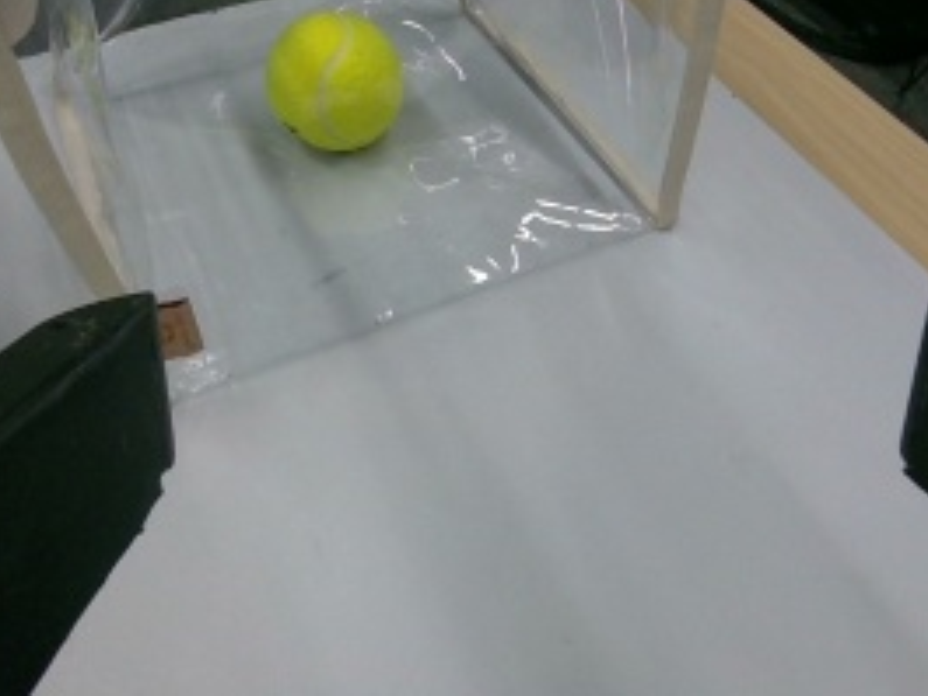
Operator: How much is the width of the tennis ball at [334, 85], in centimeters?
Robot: 6.2 cm
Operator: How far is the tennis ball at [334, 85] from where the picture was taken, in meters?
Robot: 0.348 m
